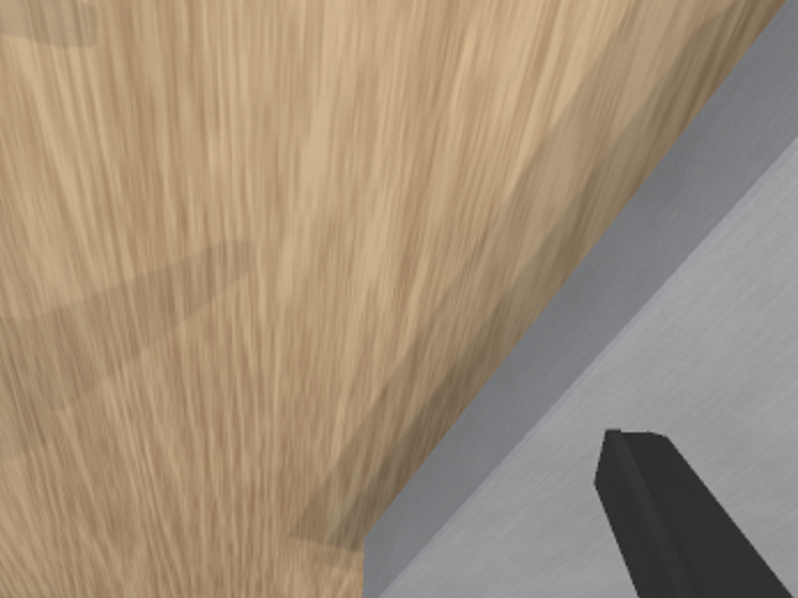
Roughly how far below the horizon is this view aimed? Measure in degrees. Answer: 43°
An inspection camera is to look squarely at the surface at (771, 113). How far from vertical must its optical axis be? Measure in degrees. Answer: 90°
